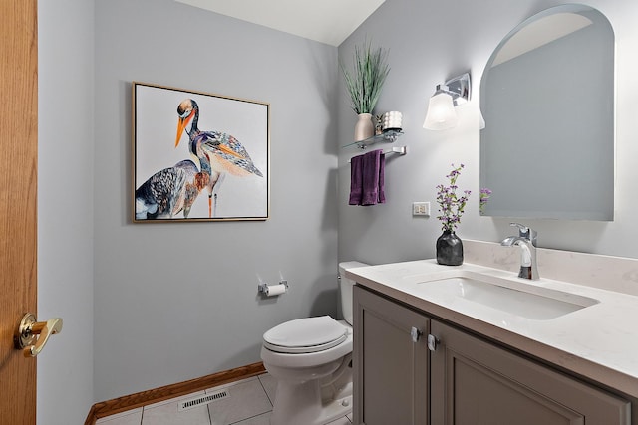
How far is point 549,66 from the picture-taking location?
3.47ft

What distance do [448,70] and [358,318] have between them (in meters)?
1.26

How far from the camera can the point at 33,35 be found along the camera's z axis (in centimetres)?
59

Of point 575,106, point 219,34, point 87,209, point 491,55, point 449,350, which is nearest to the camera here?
point 449,350

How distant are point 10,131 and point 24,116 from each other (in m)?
0.07

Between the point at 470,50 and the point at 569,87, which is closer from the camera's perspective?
the point at 569,87

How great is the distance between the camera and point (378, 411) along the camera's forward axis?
3.41 ft

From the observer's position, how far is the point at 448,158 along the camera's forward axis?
1429mm

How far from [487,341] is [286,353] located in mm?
1012

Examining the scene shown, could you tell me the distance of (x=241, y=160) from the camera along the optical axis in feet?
6.42

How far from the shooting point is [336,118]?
2.31 m

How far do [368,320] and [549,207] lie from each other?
788 mm

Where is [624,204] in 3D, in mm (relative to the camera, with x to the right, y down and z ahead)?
(941, -25, 893)

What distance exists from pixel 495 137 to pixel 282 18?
5.22 feet

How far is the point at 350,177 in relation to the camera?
2152mm

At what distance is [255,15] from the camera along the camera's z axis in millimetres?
1937

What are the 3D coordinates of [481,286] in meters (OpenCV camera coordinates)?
(0.64, 0.29, 1.15)

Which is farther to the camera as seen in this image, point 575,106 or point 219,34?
point 219,34

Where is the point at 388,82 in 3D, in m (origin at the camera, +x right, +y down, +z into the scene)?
(0.44, -0.82, 1.82)

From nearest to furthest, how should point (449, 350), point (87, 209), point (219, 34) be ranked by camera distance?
1. point (449, 350)
2. point (87, 209)
3. point (219, 34)

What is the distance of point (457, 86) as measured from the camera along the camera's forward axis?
1.37 meters

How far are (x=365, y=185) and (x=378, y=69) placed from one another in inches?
30.3
